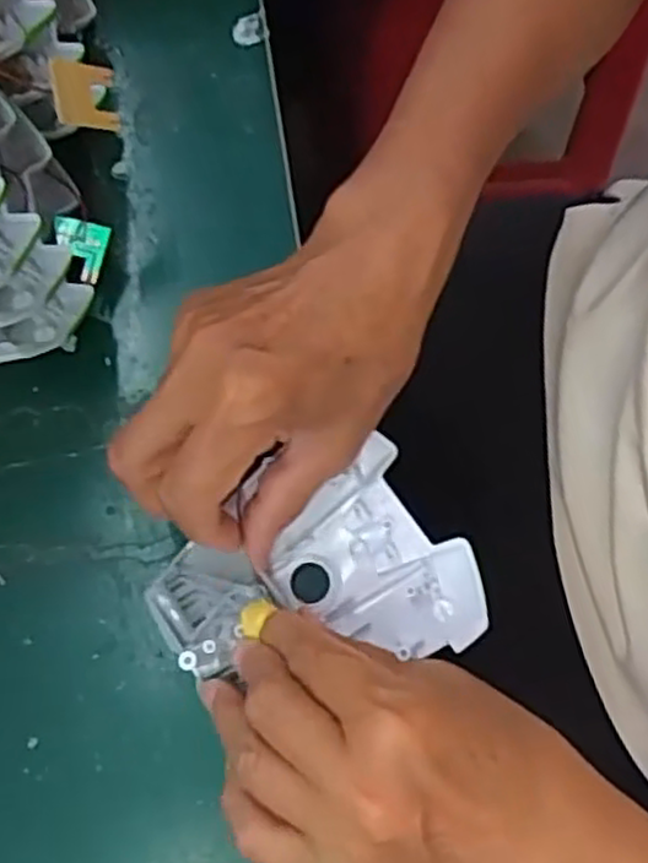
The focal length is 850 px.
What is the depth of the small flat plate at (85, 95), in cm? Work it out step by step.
Endpoints: (78, 61), (78, 128)
True span ≈ 2.6 cm
Span in the image = 128 - 61 = 67 px
Depth = focal length * true span / span in the image = 850 * 2.6 / 67 = 33.0 cm
